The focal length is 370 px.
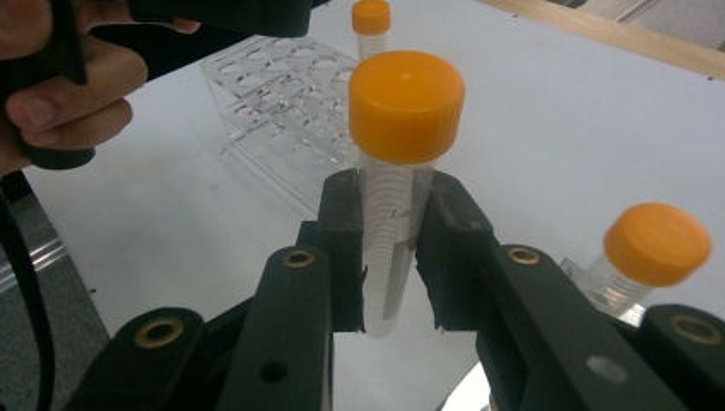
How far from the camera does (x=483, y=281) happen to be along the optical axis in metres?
0.078

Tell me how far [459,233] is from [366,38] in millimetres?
162

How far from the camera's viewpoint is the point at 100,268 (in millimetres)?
250

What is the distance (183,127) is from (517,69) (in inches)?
12.66

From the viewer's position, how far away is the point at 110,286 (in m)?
0.241

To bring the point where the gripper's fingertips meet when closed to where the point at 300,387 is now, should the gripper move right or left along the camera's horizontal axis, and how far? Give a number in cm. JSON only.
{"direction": "left", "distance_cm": 1.7}

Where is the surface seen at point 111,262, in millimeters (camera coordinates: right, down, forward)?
(-170, 39, 252)

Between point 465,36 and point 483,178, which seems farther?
point 465,36

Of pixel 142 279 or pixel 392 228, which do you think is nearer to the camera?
pixel 392 228

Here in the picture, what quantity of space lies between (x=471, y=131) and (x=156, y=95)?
0.308 m

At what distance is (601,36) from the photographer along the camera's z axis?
429mm

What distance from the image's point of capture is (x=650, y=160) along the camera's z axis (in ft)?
0.919

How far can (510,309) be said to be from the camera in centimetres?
6.4

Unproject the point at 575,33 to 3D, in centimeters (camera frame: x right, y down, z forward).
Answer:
(25.2, -20.3, 43.6)

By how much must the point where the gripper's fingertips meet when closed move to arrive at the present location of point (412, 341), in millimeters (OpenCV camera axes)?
(20, 69, 94)

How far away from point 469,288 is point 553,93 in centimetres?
32.3

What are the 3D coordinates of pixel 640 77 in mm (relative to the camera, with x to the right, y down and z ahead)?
(260, -119, 344)

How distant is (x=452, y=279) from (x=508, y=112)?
0.938 feet

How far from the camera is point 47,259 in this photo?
1066 mm

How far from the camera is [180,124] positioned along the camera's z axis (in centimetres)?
34.0

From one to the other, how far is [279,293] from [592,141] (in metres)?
0.314

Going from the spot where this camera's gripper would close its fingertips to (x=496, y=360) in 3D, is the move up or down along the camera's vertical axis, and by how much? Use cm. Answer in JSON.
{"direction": "down", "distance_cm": 2.3}

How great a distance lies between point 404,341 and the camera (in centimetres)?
20.7

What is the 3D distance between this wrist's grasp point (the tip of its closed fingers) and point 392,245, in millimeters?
24

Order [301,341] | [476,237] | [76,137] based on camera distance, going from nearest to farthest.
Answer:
1. [301,341]
2. [476,237]
3. [76,137]

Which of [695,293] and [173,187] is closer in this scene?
[695,293]

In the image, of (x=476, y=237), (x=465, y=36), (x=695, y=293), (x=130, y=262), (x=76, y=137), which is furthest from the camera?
(x=465, y=36)
